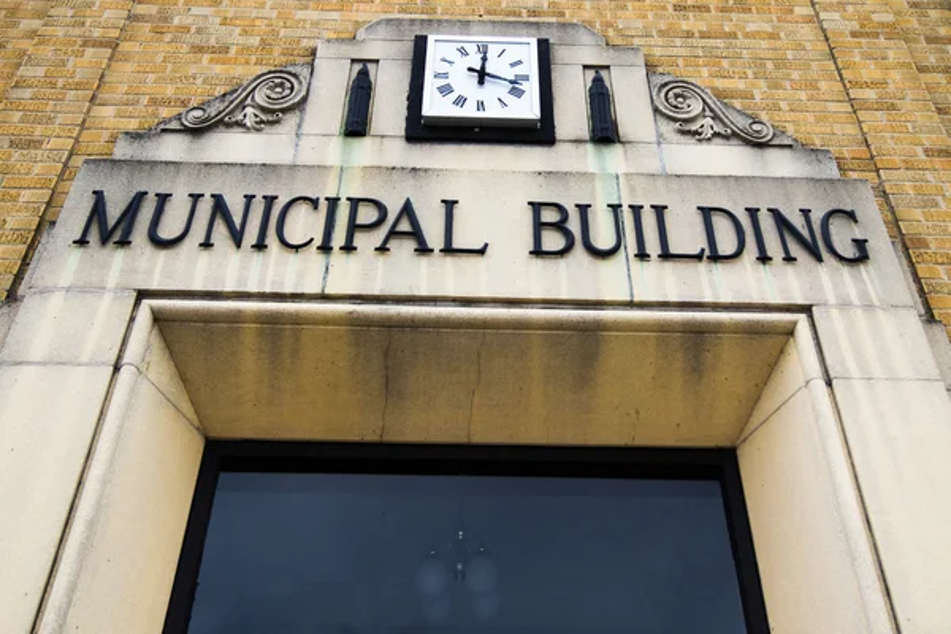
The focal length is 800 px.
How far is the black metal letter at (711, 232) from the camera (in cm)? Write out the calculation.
Opposite edges: (719, 207), (719, 260)
Real span ~ 27.3 cm
Span in the image = 260 - 207 = 53 px
Depth = focal length * real span / span in the image = 800 * 27.3 / 53 = 412.1 cm
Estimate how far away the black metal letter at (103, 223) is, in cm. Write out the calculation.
Opposite edges: (74, 243), (147, 192)
Real span ~ 44.5 cm
Span in the image = sqrt((147 - 74)**2 + (243 - 192)**2) = 89 px
Depth = focal length * real span / span in the image = 800 * 44.5 / 89 = 400.0 cm
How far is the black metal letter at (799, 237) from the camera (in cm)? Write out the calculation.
Opposite edges: (767, 209), (822, 261)
Real span ~ 38.9 cm
Span in the image = sqrt((822 - 767)**2 + (261 - 209)**2) = 76 px
Depth = focal length * real span / span in the image = 800 * 38.9 / 76 = 409.5 cm
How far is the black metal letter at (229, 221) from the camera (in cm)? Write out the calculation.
Opposite edges: (200, 246), (254, 194)
Real span ~ 37.6 cm
Span in the image = sqrt((254 - 200)**2 + (246 - 194)**2) = 75 px
Depth = focal length * real span / span in the image = 800 * 37.6 / 75 = 401.1 cm
